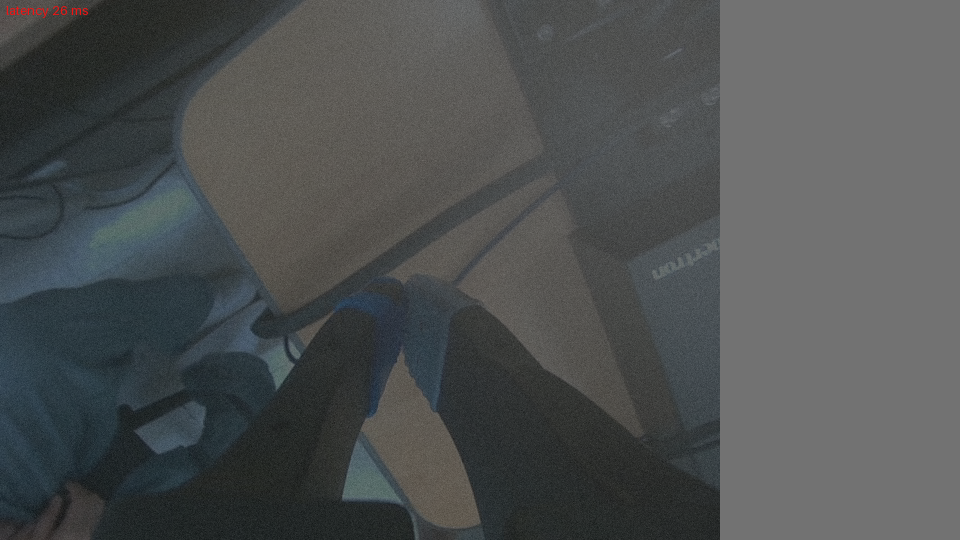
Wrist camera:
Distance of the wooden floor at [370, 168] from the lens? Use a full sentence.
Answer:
The camera sees the wooden floor at [370, 168] at a depth of 33.1 cm.
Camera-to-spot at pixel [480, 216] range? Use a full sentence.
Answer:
The range from the camera to the spot at pixel [480, 216] is 34.6 cm.
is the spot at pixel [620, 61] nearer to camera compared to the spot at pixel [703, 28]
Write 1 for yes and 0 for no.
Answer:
0
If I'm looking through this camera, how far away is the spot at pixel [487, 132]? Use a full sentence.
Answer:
The z-distance from the camera to the spot at pixel [487, 132] is 32.6 cm.
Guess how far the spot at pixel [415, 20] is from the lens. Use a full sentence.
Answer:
The scene depth at the spot at pixel [415, 20] is 30.0 cm.
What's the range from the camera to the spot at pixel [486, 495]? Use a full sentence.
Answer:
The spot at pixel [486, 495] lies at roughly 8.9 cm from the camera.
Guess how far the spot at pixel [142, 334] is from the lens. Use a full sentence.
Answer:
The distance between the camera and the spot at pixel [142, 334] comes out to 84.0 cm.
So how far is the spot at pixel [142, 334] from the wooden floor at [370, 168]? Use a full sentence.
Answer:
The distance separating the spot at pixel [142, 334] and the wooden floor at [370, 168] is roughly 69.2 cm.
